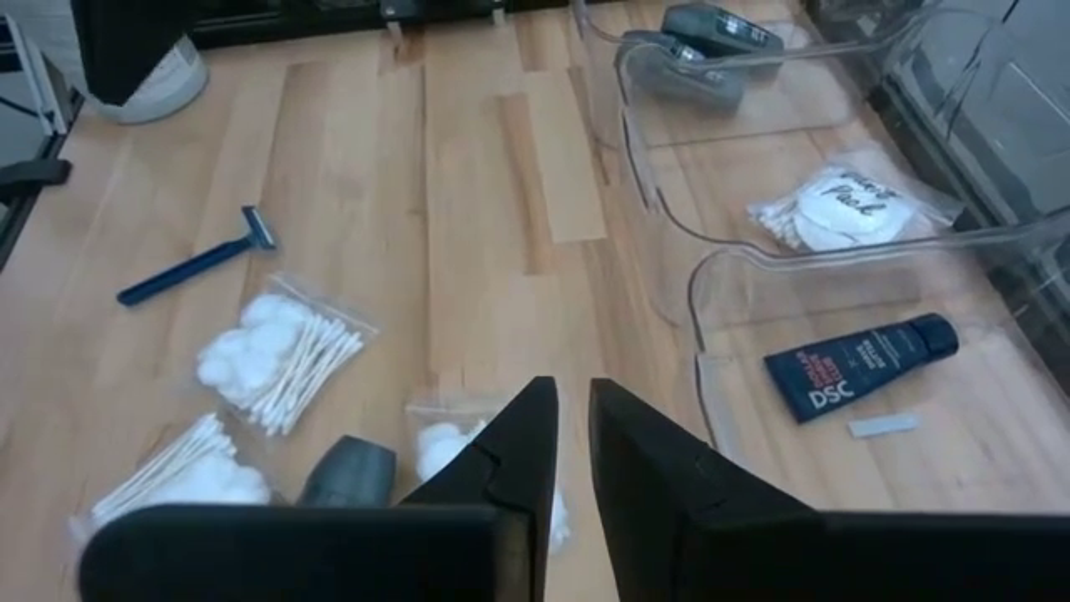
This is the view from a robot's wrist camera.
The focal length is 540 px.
If the dark blue tube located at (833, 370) were pushed a little toward the right edge of the frame, would it get farther from the centre? Answer in JSON. -> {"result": "yes"}
If you cropped rows off the top of the photo one at a time, which of the dark blue tube or the white packet located at (845, 211) would disappear first? Answer in JSON. -> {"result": "the white packet"}
